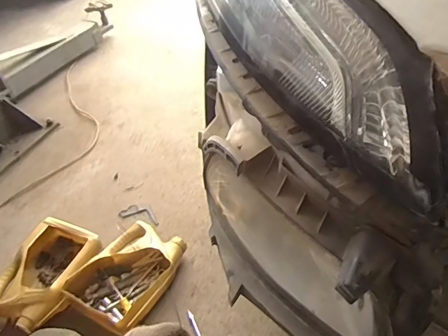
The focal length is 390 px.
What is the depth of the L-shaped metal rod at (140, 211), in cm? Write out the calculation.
Edge pixels: (117, 215), (158, 223)
True span ≈ 14.2 cm
Span in pixels = √((158 - 117)² + (223 - 215)²) = 42 px
Distance = focal length · true span / span in pixels = 390 · 14.2 / 42 = 131.9 cm
